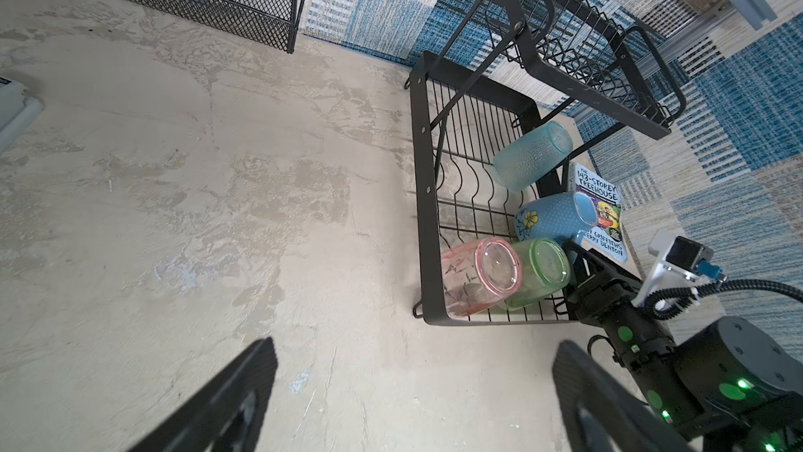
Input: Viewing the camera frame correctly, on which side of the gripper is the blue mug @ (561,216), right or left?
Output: right
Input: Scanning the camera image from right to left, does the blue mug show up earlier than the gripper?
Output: yes
